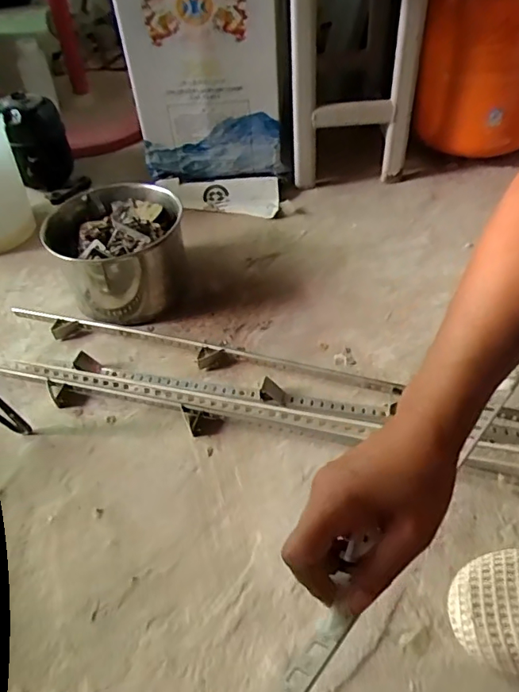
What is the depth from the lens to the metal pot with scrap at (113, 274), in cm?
78.2
